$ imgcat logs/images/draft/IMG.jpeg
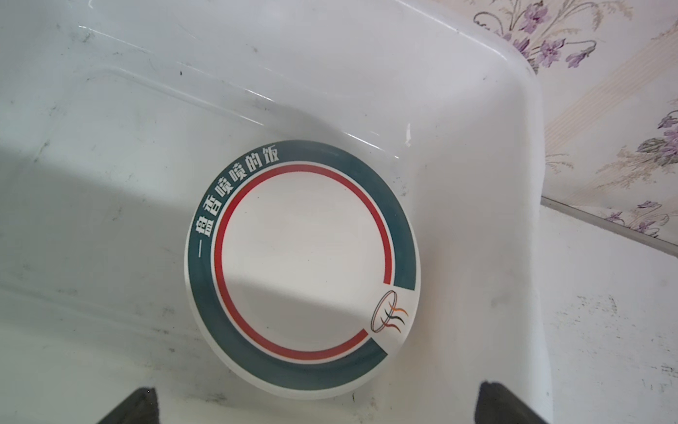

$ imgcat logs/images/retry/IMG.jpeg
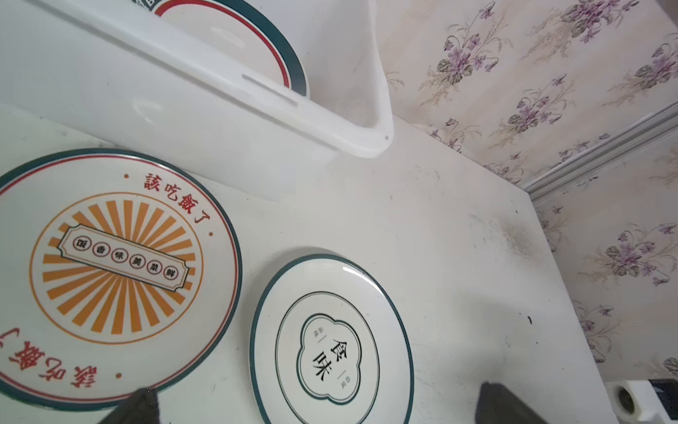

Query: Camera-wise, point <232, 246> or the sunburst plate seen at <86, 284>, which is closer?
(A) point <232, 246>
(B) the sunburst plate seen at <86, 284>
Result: (B)
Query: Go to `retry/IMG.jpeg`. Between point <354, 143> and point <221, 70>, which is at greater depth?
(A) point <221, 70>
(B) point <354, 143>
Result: (B)
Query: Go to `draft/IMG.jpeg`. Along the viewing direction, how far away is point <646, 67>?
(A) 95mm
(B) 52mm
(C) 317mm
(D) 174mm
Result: (C)
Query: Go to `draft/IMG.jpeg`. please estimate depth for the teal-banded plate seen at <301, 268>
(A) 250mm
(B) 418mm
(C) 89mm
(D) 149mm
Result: (A)
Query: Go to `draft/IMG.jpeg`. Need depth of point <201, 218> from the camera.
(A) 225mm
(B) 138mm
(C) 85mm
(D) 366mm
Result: (A)
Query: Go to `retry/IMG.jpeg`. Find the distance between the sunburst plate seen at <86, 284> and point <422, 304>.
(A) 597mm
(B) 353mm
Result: (B)
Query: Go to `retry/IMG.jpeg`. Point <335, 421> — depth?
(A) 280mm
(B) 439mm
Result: (A)
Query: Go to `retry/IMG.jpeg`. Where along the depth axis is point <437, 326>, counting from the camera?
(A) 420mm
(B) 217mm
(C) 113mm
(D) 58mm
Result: (A)
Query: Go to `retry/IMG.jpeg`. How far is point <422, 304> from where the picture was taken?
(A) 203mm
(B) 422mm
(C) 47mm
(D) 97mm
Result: (B)
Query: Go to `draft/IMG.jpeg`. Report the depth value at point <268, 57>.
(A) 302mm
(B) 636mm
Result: (A)
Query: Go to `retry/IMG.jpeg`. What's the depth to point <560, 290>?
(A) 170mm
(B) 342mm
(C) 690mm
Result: (C)
